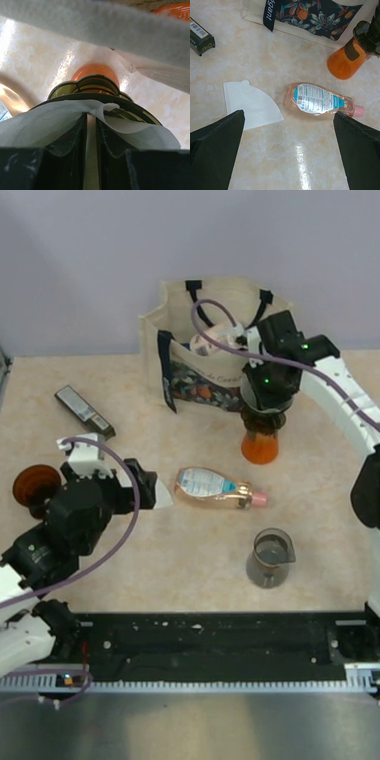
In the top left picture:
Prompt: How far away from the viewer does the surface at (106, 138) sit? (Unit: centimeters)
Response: The depth is 8.8 cm.

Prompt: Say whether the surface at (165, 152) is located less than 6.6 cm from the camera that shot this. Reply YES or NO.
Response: YES

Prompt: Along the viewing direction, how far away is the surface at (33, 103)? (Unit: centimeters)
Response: It's 29.8 cm away.

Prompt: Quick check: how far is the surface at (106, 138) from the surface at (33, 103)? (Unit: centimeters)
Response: Around 24.5 cm, point to point.

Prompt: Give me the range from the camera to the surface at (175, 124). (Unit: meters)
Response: Roughly 0.311 m from the viewpoint.

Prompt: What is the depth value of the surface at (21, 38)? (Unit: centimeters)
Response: I'd estimate 26.2 cm.

